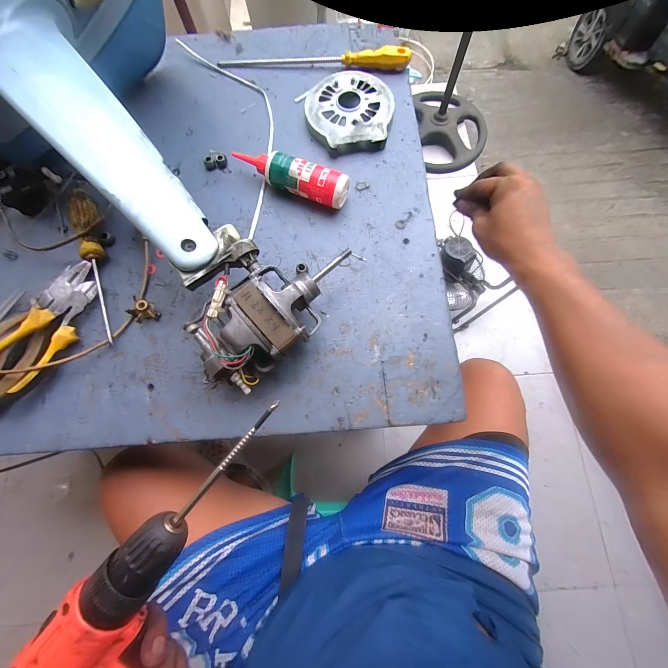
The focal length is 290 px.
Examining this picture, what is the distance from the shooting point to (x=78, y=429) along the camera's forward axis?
344 mm

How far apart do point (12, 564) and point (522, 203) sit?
1628 millimetres

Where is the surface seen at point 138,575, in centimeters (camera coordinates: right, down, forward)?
(-14.4, 17.7, 21.6)

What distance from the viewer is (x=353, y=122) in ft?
1.35

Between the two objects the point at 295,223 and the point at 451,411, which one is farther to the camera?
the point at 295,223

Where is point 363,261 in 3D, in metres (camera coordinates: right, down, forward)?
(0.038, -0.094, 0.382)

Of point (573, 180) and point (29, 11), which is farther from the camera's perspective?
point (573, 180)

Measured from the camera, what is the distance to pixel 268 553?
39.7cm

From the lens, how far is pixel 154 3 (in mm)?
386

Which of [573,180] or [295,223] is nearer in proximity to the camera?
[295,223]

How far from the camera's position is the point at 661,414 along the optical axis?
0.731 ft

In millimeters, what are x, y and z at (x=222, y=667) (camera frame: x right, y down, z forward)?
(-133, 398, 351)

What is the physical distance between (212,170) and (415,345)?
37.4 cm

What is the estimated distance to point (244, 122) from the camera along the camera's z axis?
1.453 feet

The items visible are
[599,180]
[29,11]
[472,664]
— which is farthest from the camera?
[599,180]

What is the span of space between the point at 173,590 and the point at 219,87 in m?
0.71

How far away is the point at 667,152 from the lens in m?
1.82

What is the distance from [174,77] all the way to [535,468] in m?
1.35

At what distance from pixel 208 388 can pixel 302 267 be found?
0.18 m

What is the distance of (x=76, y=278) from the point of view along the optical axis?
0.37 meters

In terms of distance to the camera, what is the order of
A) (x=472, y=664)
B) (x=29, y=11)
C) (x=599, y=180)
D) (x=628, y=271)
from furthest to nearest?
1. (x=599, y=180)
2. (x=628, y=271)
3. (x=29, y=11)
4. (x=472, y=664)

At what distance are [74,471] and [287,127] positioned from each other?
46.83 inches

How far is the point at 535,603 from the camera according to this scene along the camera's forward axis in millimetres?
381
